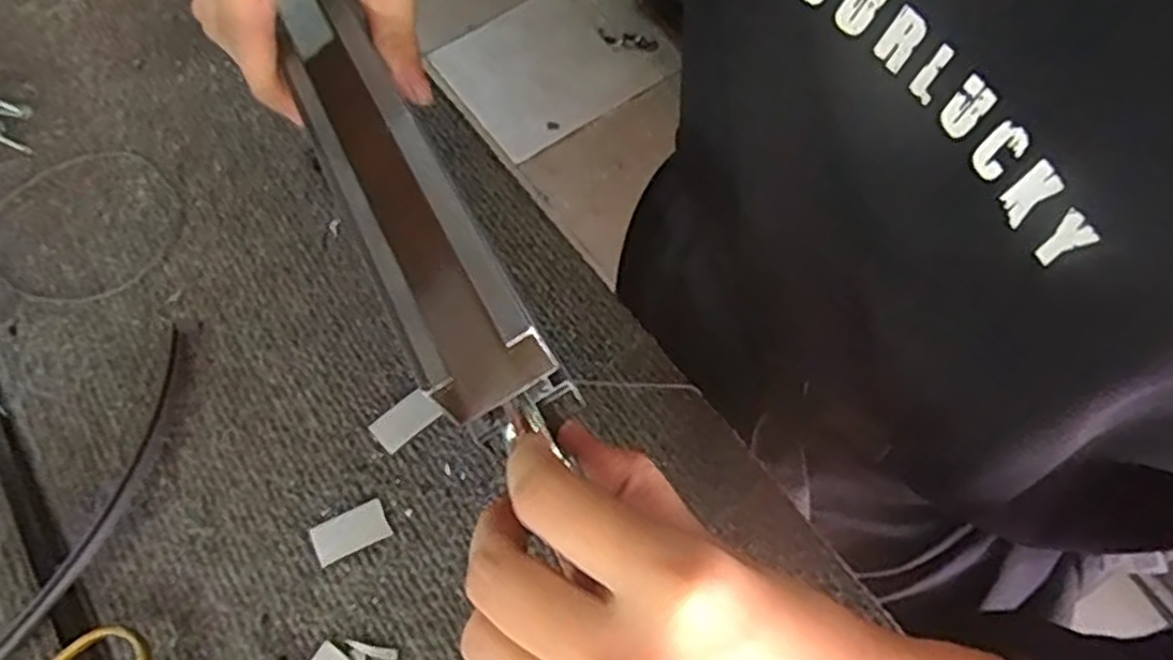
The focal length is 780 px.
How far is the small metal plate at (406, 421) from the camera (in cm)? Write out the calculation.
Edges: (377, 442), (433, 398)
True size ≈ 3.1 cm
Apparent size = √((433 - 377)² + (442 - 398)²) = 71 px
Depth = focal length × true size / apparent size = 780 × 3.1 / 71 = 34.1 cm
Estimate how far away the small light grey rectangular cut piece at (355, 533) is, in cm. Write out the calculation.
Edges: (313, 549), (385, 515)
True size ≈ 3.3 cm
Apparent size = √((385 - 313)² + (549 - 515)²) = 80 px
Depth = focal length × true size / apparent size = 780 × 3.3 / 80 = 32.2 cm
